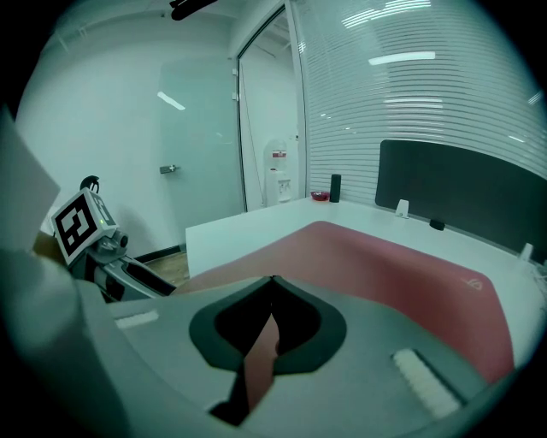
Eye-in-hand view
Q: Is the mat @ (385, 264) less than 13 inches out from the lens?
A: yes
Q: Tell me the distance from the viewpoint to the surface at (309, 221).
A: roughly 14 inches
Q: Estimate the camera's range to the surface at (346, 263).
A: roughly 7 inches
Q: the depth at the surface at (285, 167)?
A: roughly 71 inches
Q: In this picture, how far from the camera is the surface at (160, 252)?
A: roughly 48 inches
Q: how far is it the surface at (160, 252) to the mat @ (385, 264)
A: roughly 76 inches
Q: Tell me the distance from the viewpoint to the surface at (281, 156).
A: roughly 68 inches
